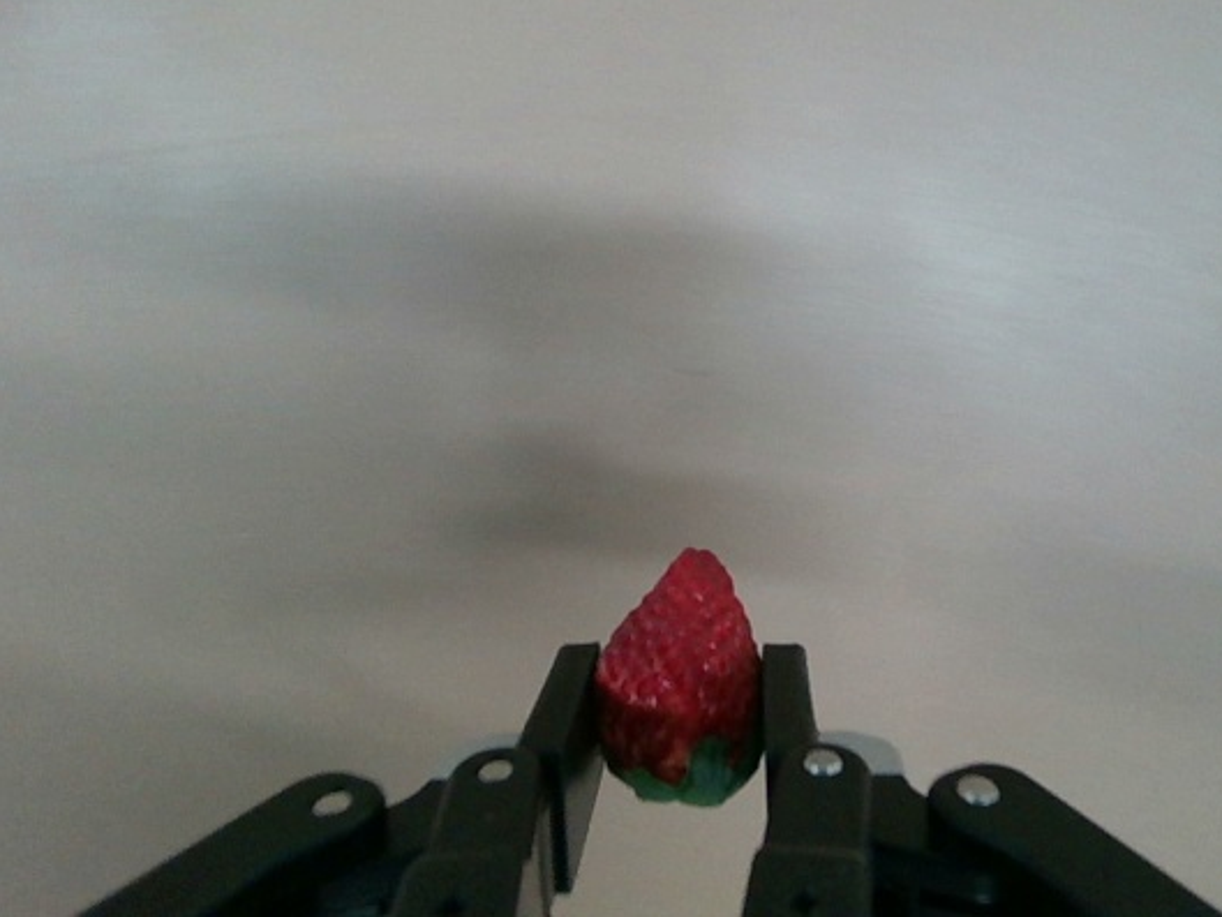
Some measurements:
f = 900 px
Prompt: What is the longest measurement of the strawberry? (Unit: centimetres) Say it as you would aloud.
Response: Four centimetres.

